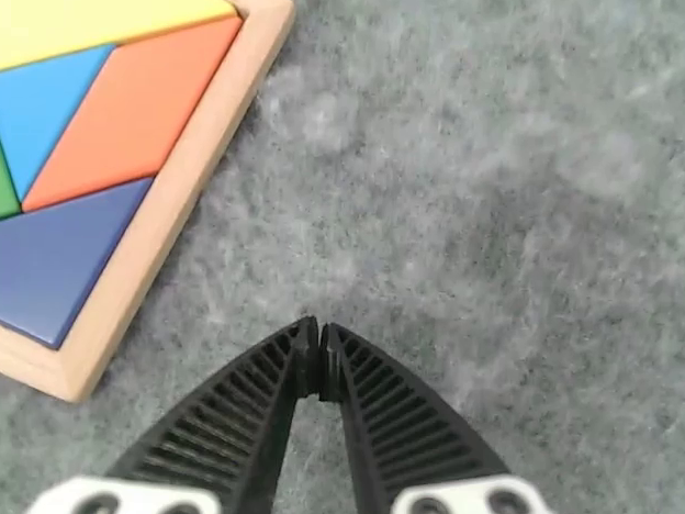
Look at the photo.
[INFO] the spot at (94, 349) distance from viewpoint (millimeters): 131
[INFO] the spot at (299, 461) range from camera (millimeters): 133
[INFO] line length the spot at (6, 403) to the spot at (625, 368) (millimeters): 170
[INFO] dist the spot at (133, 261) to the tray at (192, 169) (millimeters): 29
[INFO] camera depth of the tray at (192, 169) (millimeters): 137
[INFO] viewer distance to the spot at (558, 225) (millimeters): 147
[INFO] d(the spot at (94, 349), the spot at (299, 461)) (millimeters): 61
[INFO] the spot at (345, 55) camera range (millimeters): 145
